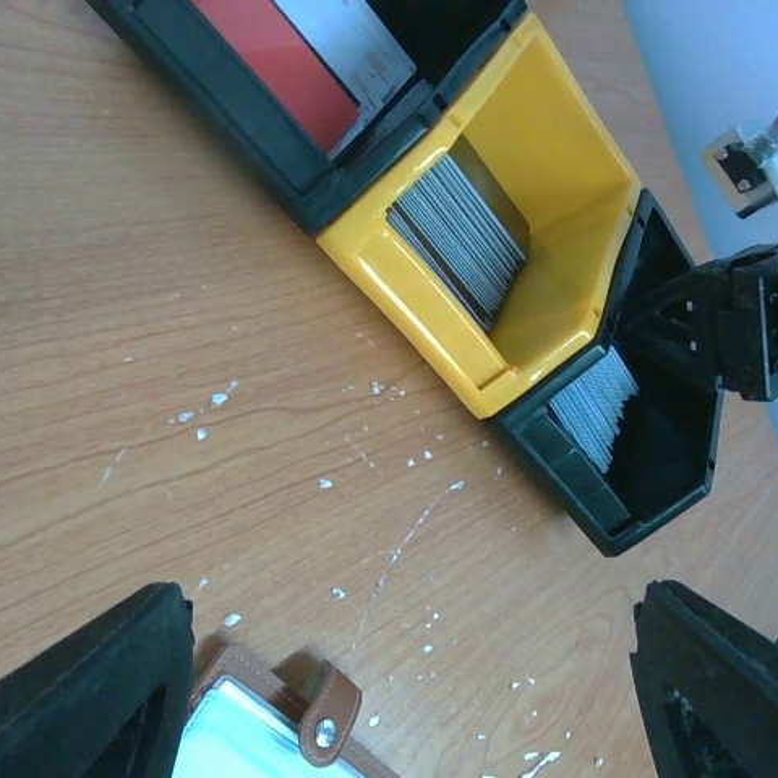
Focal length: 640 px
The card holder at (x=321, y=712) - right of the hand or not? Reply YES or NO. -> NO
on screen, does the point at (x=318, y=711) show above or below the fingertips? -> below
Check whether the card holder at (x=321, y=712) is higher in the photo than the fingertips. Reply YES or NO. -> NO
